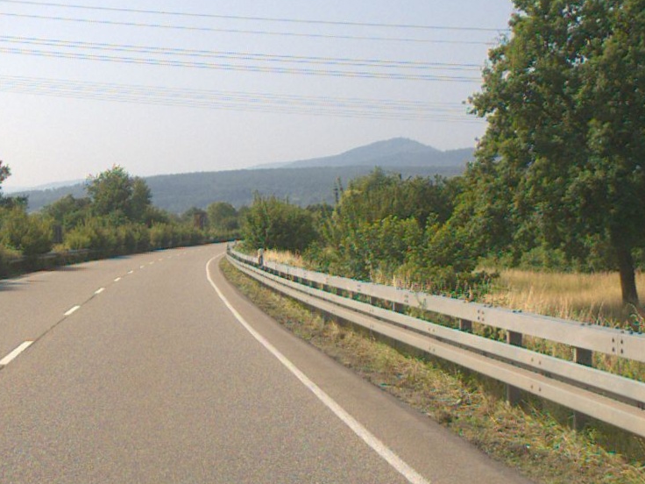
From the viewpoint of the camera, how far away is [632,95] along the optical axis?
70134 millimetres

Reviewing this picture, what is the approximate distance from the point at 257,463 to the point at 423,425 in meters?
2.70

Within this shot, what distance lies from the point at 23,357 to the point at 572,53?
190ft

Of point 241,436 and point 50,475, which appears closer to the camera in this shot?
point 50,475

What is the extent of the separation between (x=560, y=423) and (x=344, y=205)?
3976cm

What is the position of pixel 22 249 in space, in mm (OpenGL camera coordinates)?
(-14549, -362, -67730)

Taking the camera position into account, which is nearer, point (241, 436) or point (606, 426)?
point (606, 426)

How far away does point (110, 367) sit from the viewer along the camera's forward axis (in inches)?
693

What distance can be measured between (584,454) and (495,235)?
55.1 m

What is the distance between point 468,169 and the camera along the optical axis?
70.5 m

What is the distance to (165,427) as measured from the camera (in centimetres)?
1193

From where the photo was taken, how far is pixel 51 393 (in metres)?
14.5

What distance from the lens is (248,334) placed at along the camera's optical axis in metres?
24.6

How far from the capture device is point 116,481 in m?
9.13

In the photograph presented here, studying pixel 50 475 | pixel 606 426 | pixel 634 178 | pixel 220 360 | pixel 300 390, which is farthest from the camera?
pixel 634 178

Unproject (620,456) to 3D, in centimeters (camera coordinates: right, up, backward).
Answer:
(208, -143, -1023)

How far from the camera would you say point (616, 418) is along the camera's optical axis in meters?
9.21

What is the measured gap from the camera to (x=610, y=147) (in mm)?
65299

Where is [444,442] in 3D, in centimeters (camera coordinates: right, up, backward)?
(95, -150, -1130)

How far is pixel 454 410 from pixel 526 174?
5523 centimetres

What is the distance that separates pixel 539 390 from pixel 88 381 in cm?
648

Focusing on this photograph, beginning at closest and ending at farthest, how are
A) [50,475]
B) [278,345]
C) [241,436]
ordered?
[50,475] → [241,436] → [278,345]

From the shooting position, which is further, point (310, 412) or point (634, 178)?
point (634, 178)
